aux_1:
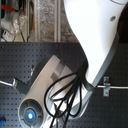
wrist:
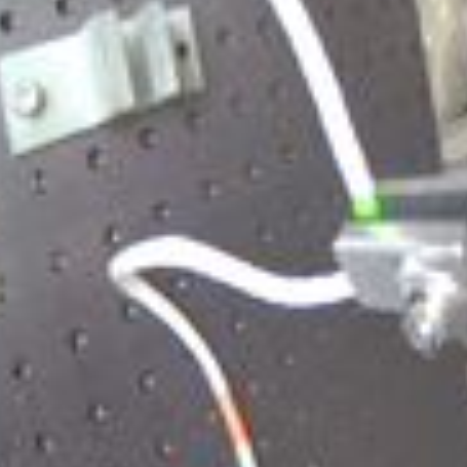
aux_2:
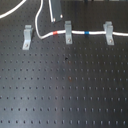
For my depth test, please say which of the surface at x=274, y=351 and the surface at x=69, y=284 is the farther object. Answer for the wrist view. the surface at x=274, y=351
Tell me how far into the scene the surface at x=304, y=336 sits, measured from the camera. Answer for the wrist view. 27.6 cm
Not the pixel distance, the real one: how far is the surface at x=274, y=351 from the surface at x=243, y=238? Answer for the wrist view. 4.5 cm
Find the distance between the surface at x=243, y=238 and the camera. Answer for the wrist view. 25.4 cm
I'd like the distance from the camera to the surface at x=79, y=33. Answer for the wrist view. 20.3 cm
